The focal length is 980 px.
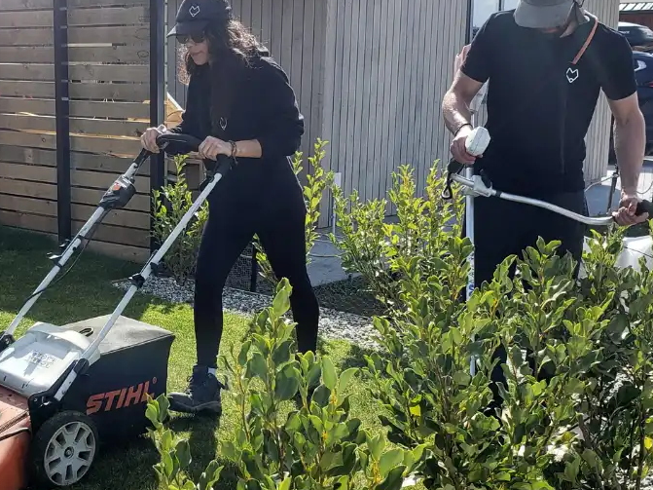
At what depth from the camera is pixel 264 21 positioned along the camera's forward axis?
9495mm

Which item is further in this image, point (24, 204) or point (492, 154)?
point (24, 204)

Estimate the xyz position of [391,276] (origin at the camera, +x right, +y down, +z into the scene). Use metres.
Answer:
(0.41, 0.20, 6.19)

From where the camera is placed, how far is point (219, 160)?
13.4ft

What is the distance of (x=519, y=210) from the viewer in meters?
3.91

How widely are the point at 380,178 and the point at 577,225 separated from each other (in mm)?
6394

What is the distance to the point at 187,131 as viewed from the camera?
451 centimetres

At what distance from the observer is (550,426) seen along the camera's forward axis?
270 centimetres

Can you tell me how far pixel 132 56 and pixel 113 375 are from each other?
4.14 m

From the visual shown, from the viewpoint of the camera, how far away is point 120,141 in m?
7.55

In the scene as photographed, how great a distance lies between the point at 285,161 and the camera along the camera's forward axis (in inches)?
173

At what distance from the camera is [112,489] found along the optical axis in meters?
3.57

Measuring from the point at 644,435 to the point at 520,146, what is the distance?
1273mm

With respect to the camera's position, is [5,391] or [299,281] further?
[299,281]

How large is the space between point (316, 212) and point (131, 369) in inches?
115

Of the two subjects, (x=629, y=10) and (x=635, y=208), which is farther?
(x=629, y=10)

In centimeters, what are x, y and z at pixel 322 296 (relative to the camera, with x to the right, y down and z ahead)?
(-3, 37, 692)

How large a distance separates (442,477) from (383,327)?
417mm

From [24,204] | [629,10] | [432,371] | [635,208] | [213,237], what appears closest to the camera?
[432,371]

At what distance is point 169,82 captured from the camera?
10.5m

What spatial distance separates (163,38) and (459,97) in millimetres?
3843

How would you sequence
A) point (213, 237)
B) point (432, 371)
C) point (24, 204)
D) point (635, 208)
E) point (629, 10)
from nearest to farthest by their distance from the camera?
point (432, 371), point (635, 208), point (213, 237), point (24, 204), point (629, 10)

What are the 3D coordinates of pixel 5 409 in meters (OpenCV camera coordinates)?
(-1.18, 0.60, 3.51)
